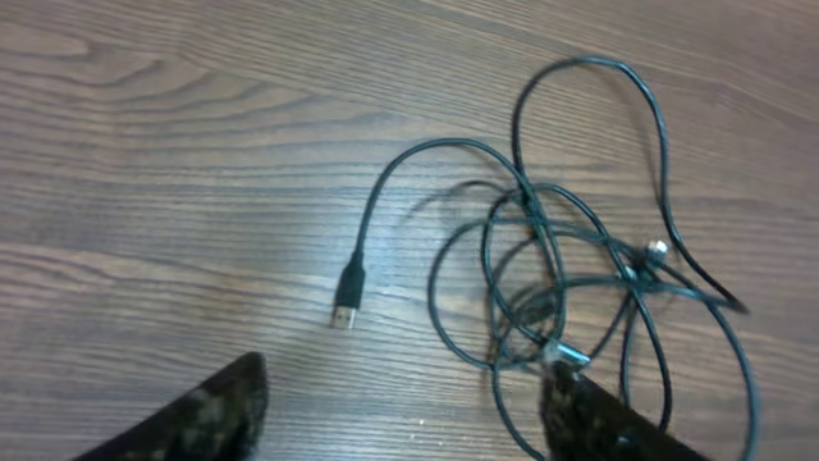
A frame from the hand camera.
What's the along-axis gap between the gripper tips and the small silvery plug at (344, 310), in metres? -> 0.147
Do you need to move left to be aligned with the small silvery plug at (344, 310)? Write 1 for yes and 0 for no. -> 1
